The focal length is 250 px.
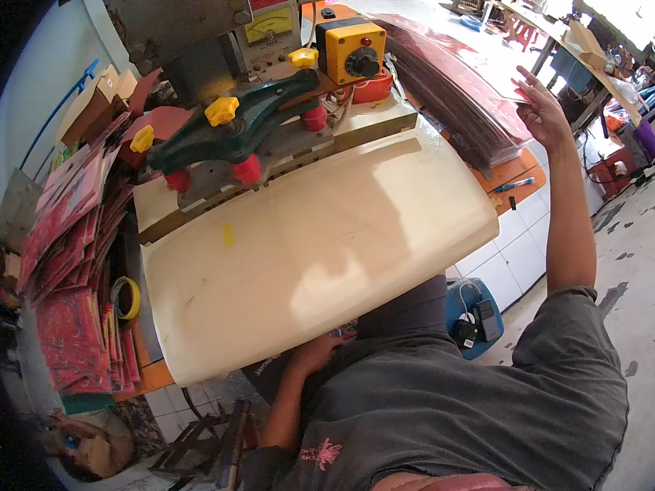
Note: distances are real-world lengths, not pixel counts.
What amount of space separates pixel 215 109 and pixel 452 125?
0.475 metres

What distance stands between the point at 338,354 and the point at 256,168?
15.54 inches

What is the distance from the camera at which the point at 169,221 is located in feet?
1.254

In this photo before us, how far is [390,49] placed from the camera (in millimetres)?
490

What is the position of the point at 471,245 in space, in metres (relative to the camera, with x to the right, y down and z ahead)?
(0.254, 0.002, 0.395)

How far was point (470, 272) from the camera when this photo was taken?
117.2 centimetres

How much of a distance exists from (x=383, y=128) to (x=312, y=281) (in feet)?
0.983

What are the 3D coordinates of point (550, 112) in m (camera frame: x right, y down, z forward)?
(0.355, -0.221, 0.243)

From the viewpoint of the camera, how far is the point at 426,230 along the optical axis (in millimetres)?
391

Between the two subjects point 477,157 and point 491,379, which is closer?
point 491,379

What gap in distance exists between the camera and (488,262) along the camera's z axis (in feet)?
3.863

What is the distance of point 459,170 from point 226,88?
0.424 metres

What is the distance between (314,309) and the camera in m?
0.375

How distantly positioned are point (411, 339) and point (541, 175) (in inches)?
19.68

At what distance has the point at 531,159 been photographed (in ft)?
1.423

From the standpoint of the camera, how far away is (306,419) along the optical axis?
1.252 feet

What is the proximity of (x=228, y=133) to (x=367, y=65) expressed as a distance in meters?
0.189

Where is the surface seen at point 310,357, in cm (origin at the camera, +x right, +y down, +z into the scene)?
(-4.1, 23.9, 50.0)

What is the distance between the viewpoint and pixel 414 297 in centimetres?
54.7
